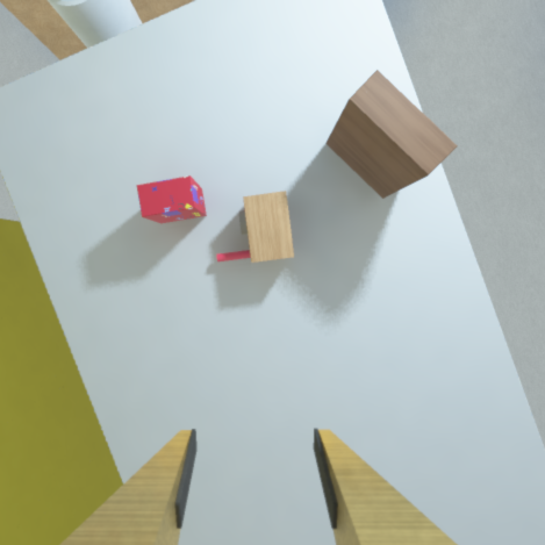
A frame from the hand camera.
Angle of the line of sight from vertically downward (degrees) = 2
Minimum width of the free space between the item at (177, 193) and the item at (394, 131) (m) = 0.157
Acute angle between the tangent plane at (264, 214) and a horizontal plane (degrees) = 0
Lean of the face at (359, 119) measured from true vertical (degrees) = 1
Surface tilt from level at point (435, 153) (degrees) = 0
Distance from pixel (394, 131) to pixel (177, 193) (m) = 0.212
